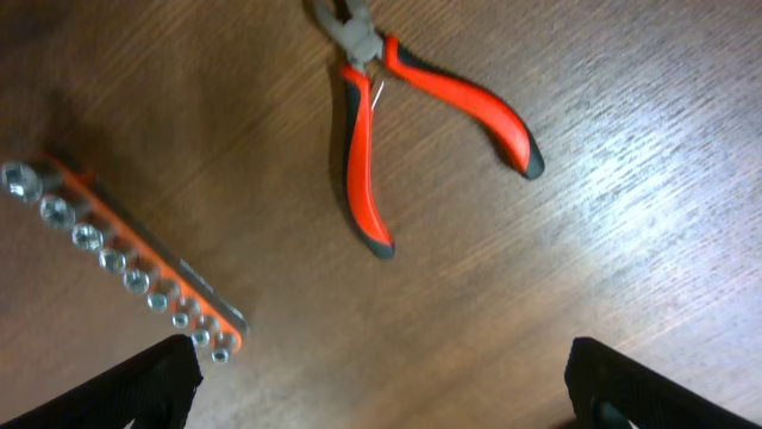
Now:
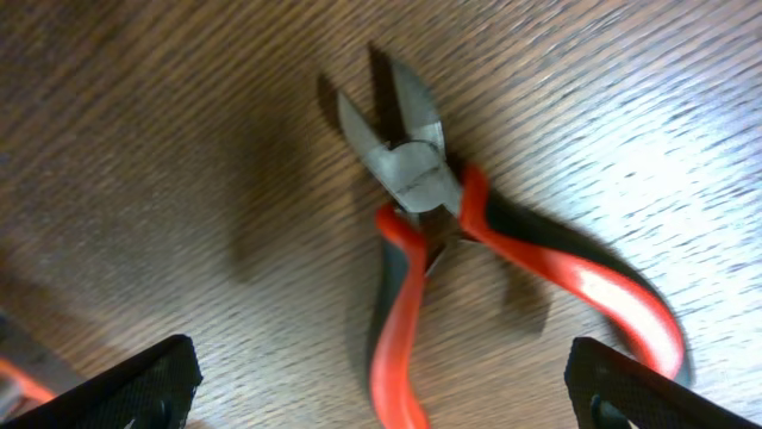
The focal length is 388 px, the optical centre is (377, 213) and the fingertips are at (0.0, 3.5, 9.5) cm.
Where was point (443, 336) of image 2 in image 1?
[393, 166]
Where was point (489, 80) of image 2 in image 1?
out of view
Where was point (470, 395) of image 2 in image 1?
[418, 215]
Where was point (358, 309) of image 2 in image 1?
[334, 137]
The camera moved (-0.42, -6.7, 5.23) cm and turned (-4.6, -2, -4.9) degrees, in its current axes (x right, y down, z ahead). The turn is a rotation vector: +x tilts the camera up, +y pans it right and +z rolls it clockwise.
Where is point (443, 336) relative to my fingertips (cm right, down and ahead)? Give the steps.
Same point in image 1: (393, 166)
Lens distortion: small
Corrected for the turn = (393, 166) rotated by (4.6, 2, 4.9) degrees = (412, 136)
Shift in y = 136 - 336 = -200 px
Pixels from centre = 136 - 213 = -77 px
Depth = (focal length · move down - pixels from centre · move ahead) / shift = (388 · (-6.7) - (-77) · 5.23) / (-200) = (-2599.6 - (-402.71)) / (-200) = -2196.89 / (-200) = 11.0 cm
Right of the camera = (x - centre x) · depth / focal length = (443 - 377) · 11.0 / 388 = 1.9 cm
Down from the camera = (y - centre y) · depth / focal length = (336 - 213) · 11.0 / 388 = 3.5 cm
From the fingertips = (right, down, depth) - fingertips = (1.9, 3.5, 11.0) - (0.0, 3.5, 9.5) = (1.9, 0.0, 1.5) cm
Would closing now pinch that exact spot? maybe
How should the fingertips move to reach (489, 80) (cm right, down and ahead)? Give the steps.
Same point in image 1: out of view, so can't triangulate
Depth ≈ 7.9 cm
Right of the camera = (x - centre x) · depth / focal length = (489 - 377) · 7.9 / 388 = 2.3 cm
Down from the camera = (y - centre y) · depth / focal length = (80 - 213) · 7.9 / 388 = -2.7 cm
From the fingertips = (right, down, depth) - fingertips = (2.3, -2.7, 7.9) - (0.0, 3.5, 9.5) = (2.3, -6.2, -1.6) cm
Would closing now pinch that exact spot? no
